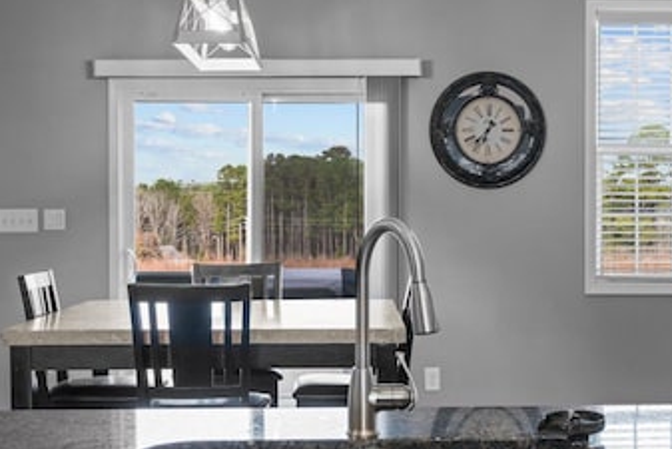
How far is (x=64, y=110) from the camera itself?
543 cm

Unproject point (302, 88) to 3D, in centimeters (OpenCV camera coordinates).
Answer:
(-18, -72, 544)

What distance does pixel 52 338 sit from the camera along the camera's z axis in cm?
340

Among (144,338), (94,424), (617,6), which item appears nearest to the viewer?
(94,424)

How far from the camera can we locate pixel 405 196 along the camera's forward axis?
5.42 m

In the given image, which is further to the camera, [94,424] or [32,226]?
[32,226]

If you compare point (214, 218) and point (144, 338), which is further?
point (214, 218)

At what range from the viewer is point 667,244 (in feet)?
17.8

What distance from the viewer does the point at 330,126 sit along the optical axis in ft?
18.0

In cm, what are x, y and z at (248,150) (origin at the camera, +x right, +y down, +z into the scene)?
(-47, -40, 550)

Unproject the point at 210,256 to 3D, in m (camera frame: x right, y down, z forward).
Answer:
(-0.67, 0.17, 5.52)

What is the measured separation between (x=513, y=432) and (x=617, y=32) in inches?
161

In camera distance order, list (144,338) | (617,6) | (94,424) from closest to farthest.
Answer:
1. (94,424)
2. (144,338)
3. (617,6)

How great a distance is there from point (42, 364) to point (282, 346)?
31.3 inches

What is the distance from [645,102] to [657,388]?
1.53 meters

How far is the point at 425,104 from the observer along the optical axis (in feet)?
17.8

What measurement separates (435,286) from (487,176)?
0.65 m

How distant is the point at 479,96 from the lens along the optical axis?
5.39 meters

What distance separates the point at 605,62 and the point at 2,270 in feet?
11.1

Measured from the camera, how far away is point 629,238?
5441 millimetres

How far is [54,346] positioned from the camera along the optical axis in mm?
3416

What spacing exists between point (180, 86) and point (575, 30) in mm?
2127

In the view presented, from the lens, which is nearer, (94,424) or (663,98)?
(94,424)
